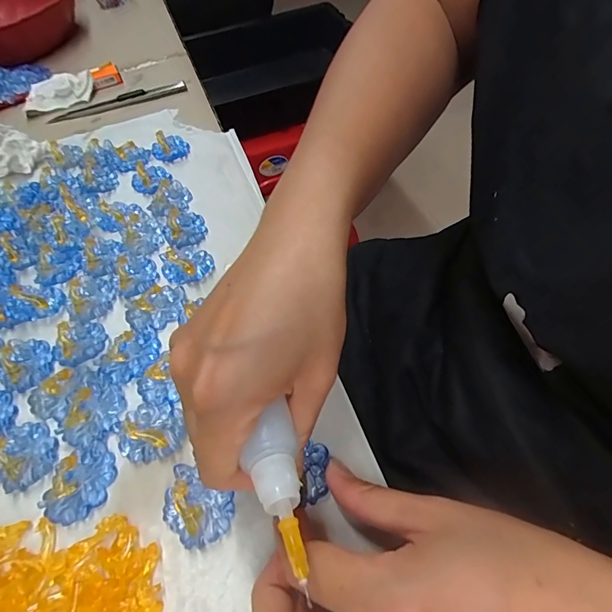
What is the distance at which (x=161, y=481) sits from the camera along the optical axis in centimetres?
19.8

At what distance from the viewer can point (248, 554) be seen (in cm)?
17.7

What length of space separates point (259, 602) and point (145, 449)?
0.300 ft

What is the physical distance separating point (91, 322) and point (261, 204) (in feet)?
0.491

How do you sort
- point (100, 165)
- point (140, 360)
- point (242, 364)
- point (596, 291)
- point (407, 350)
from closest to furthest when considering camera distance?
point (242, 364)
point (596, 291)
point (140, 360)
point (407, 350)
point (100, 165)

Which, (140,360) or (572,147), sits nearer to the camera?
(572,147)

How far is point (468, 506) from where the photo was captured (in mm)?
152

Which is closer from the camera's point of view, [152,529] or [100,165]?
[152,529]

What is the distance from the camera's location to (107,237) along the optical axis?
0.297m

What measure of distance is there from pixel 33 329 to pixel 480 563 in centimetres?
27.3

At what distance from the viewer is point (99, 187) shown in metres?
0.323

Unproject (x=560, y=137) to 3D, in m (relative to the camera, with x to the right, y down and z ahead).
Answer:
(0.115, -0.076, 0.181)

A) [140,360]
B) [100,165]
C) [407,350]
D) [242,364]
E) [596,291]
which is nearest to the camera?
[242,364]

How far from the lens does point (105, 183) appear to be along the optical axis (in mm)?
333

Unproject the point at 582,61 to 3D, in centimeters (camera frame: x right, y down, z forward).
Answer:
(11.7, -10.4, 16.9)

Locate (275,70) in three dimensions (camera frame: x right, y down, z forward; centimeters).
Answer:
(-6.9, -53.9, 91.6)

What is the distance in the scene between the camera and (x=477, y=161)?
24.1cm

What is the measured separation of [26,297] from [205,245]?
0.116 metres

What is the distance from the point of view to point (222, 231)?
299 millimetres

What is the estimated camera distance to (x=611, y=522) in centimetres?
18.9

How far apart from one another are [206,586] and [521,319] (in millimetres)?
190

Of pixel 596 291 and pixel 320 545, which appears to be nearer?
pixel 320 545

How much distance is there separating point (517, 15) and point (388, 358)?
0.719 ft
